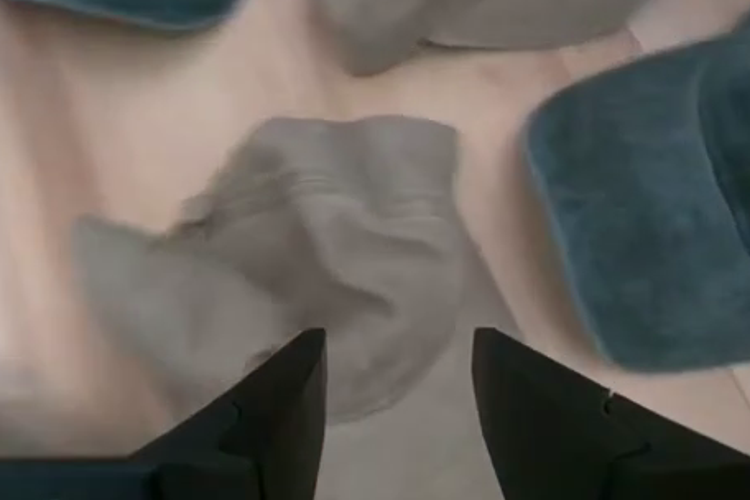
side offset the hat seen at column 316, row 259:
Left 26 mm
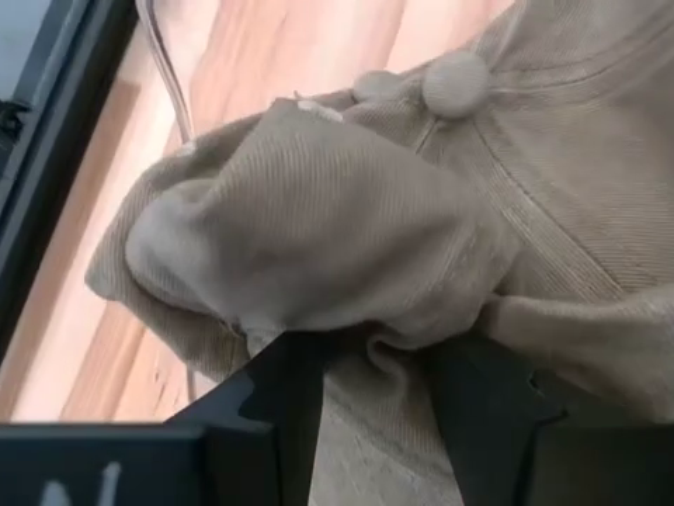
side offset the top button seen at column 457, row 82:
Right 20 mm
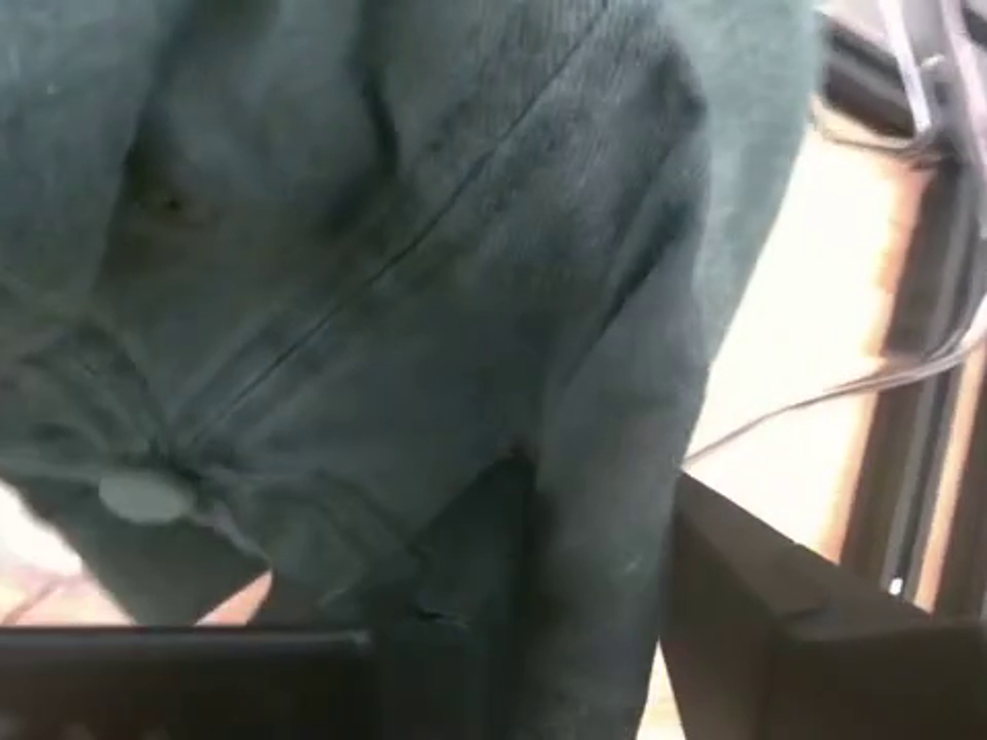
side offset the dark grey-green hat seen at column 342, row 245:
Left 38 mm
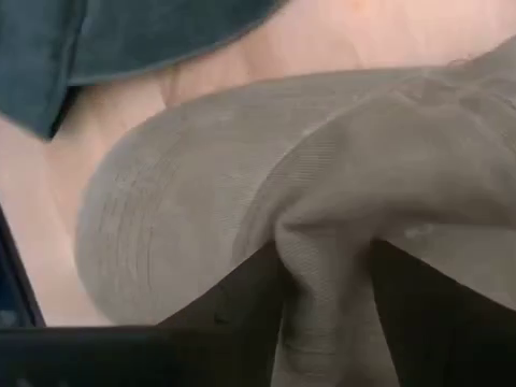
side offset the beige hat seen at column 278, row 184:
Left 17 mm
